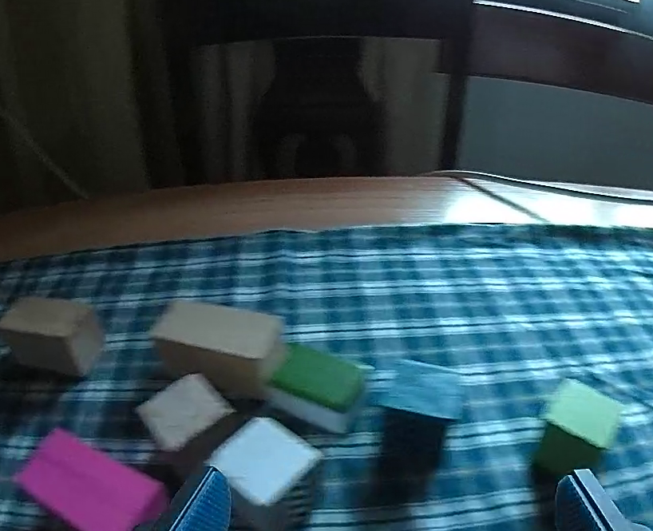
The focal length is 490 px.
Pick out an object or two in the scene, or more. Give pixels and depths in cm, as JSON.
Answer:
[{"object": "dark teal block", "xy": [417, 416], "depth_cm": 18.1}, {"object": "green slab", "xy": [319, 384], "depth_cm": 20.9}, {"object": "lime cube", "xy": [576, 427], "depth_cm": 16.8}, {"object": "checked cloth", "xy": [468, 308], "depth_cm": 27.9}, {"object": "white cube", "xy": [267, 473], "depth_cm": 15.9}, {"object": "pink block", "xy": [93, 498], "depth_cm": 14.8}]

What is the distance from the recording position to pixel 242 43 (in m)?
0.594

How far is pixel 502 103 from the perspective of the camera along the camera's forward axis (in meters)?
0.664

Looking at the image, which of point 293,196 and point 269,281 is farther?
point 293,196

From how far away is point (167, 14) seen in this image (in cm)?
55.4

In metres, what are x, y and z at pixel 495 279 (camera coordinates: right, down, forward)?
(0.108, 0.008, 0.303)

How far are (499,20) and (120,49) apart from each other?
1.641 feet

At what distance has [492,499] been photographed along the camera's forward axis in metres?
0.174

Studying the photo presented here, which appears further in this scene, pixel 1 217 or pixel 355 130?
pixel 355 130

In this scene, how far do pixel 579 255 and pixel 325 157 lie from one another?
0.405 m

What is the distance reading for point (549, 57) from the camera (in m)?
0.624

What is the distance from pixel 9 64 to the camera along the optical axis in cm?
55.1

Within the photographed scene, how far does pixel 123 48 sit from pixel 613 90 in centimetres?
69.6

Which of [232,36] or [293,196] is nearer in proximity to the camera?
[293,196]

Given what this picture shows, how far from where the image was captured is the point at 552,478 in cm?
17.8

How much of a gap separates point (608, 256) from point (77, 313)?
360 mm

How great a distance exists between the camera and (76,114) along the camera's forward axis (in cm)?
59.2

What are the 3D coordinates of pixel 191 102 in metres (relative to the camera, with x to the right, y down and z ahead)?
(-0.184, -0.223, 0.625)
